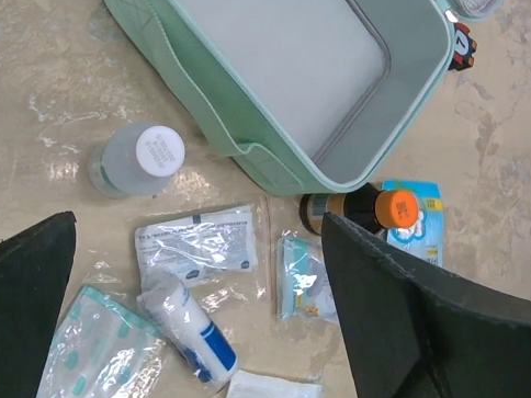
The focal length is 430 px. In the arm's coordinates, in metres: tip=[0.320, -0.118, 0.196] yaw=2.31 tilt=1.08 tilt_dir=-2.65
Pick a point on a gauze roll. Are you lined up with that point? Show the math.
Gauze roll: at (166, 302)
Going straight down, the gripper lands at: (101, 224)
Offset right in the image ~ 0.039 m
Offset up in the image ~ -0.052 m
Image right, in the arm's axes = (cos(yaw), sin(yaw)) = (cos(2.31), sin(2.31)) = (-0.674, 0.739)
Image up, in the arm's axes = (-sin(yaw), cos(yaw)) = (-0.739, -0.674)
Move = offset right * image right + offset up * image up = 0.039 * (-0.674, 0.739) + (-0.052) * (-0.739, -0.674) = (0.012, 0.064) m
New position = tip + move = (0.320, -0.118) + (0.012, 0.064) = (0.332, -0.054) m
Distance to move = sqrt(0.012**2 + 0.064**2) = 0.065 m
Lined up (within 0.02 m)? 0.065 >= 0.02, so no
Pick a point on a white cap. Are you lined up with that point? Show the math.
White cap: at (159, 145)
Going straight down, the gripper lands at: (101, 224)
Offset right in the image ~ 0.011 m
Offset up in the image ~ 0.042 m
Image right, in the arm's axes = (cos(yaw), sin(yaw)) = (cos(2.31), sin(2.31)) = (-0.674, 0.739)
Image up, in the arm's axes = (-sin(yaw), cos(yaw)) = (-0.739, -0.674)
Move = offset right * image right + offset up * image up = 0.011 * (-0.674, 0.739) + 0.042 * (-0.739, -0.674) = (-0.038, -0.020) m
New position = tip + move = (0.320, -0.118) + (-0.038, -0.020) = (0.282, -0.138) m
Distance to move = sqrt((-0.038)**2 + (-0.020)**2) = 0.043 m
Lined up (within 0.02 m)? 0.043 >= 0.02, so no
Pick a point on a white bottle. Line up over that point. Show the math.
White bottle: at (142, 157)
Going straight down, the gripper lands at: (101, 224)
Offset right in the image ~ 0.002 m
Offset up in the image ~ 0.035 m
Image right, in the arm's axes = (cos(yaw), sin(yaw)) = (cos(2.31), sin(2.31)) = (-0.674, 0.739)
Image up, in the arm's axes = (-sin(yaw), cos(yaw)) = (-0.739, -0.674)
Move = offset right * image right + offset up * image up = 0.002 * (-0.674, 0.739) + 0.035 * (-0.739, -0.674) = (-0.027, -0.022) m
New position = tip + move = (0.320, -0.118) + (-0.027, -0.022) = (0.293, -0.140) m
Distance to move = sqrt((-0.027)**2 + (-0.022)**2) = 0.035 m
Lined up to begin with (within 0.02 m)? 0.035 >= 0.02, so no
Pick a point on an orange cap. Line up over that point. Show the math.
Orange cap: at (395, 205)
Going straight down, the gripper lands at: (101, 224)
Offset right in the image ~ 0.190 m
Offset up in the image ~ 0.014 m
Image right, in the arm's axes = (cos(yaw), sin(yaw)) = (cos(2.31), sin(2.31)) = (-0.674, 0.739)
Image up, in the arm's axes = (-sin(yaw), cos(yaw)) = (-0.739, -0.674)
Move = offset right * image right + offset up * image up = 0.190 * (-0.674, 0.739) + 0.014 * (-0.739, -0.674) = (-0.138, 0.131) m
New position = tip + move = (0.320, -0.118) + (-0.138, 0.131) = (0.182, 0.013) m
Distance to move = sqrt((-0.138)**2 + 0.131**2) = 0.190 m
Lined up to begin with (within 0.02 m)? 0.190 >= 0.02, so no
